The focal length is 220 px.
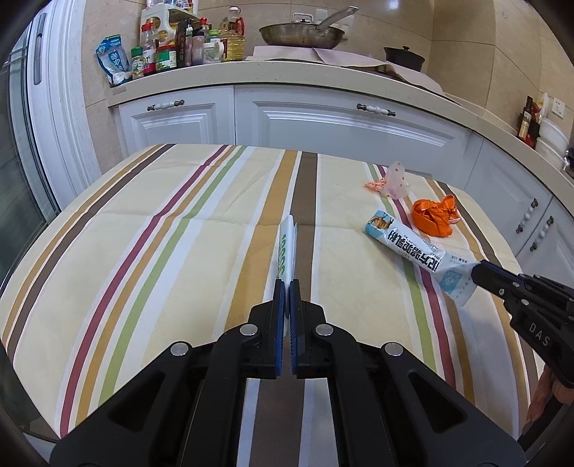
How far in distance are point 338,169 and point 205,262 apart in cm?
26.5

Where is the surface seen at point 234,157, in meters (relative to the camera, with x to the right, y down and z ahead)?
(-0.096, -0.133, 0.371)

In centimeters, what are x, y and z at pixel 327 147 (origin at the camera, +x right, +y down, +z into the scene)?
(11.3, -24.7, 60.5)

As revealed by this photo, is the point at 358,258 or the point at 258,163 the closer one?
the point at 358,258

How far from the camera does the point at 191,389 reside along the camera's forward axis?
57mm

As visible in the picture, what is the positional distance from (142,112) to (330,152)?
0.585 metres

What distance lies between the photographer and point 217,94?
0.483 meters

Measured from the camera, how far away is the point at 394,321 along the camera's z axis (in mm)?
159

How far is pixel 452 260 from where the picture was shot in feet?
0.516

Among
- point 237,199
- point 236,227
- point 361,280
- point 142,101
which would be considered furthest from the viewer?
point 142,101

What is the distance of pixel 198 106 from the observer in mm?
500

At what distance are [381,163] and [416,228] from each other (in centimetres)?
45.6

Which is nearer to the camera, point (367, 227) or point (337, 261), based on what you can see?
point (337, 261)

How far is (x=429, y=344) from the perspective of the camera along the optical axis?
0.462 feet

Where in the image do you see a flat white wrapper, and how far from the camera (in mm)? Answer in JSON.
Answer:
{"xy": [286, 248], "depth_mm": 146}

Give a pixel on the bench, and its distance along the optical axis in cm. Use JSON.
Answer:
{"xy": [144, 252], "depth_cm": 19.8}

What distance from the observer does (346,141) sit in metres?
0.591

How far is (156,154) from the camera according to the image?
0.387 m

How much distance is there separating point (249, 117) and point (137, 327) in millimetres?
568
